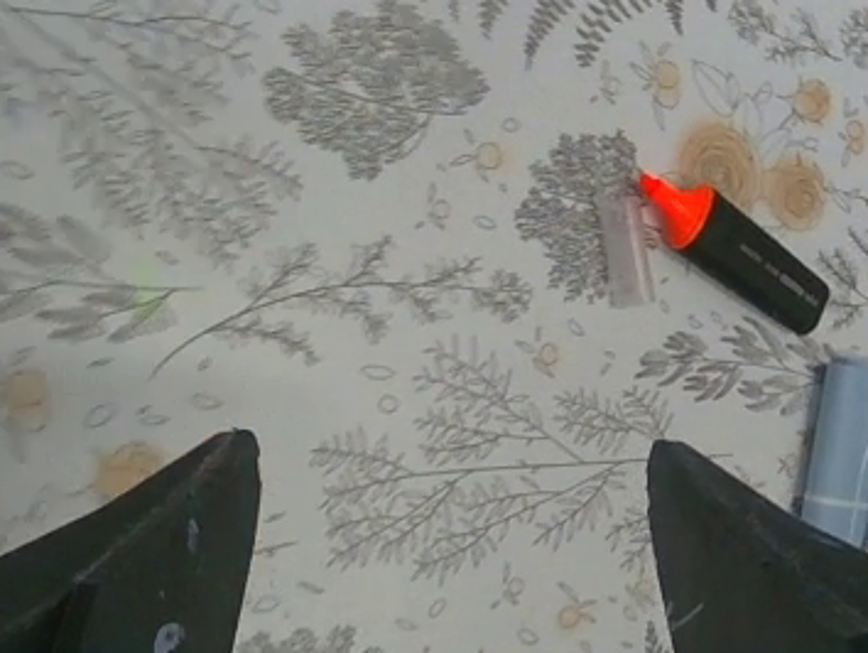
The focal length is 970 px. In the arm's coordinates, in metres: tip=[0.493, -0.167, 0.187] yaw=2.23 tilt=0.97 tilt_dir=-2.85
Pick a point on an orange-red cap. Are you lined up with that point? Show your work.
Orange-red cap: at (682, 207)
Going straight down, the gripper lands at: (213, 403)
Error right in the image ~ 0.162 m
Error up in the image ~ 0.068 m
Image right, in the arm's axes = (cos(yaw), sin(yaw)) = (cos(2.23), sin(2.23)) = (-0.612, 0.790)
Image up, in the arm's axes = (-sin(yaw), cos(yaw)) = (-0.790, -0.612)
Move = error right * image right + error up * image up = 0.162 * (-0.612, 0.790) + 0.068 * (-0.790, -0.612) = (-0.153, 0.086) m
New position = tip + move = (0.493, -0.167) + (-0.153, 0.086) = (0.340, -0.081) m
Length of the move = sqrt((-0.153)**2 + 0.086**2) = 0.176 m
Lined up (within 0.02 m)? 0.176 >= 0.02, so no
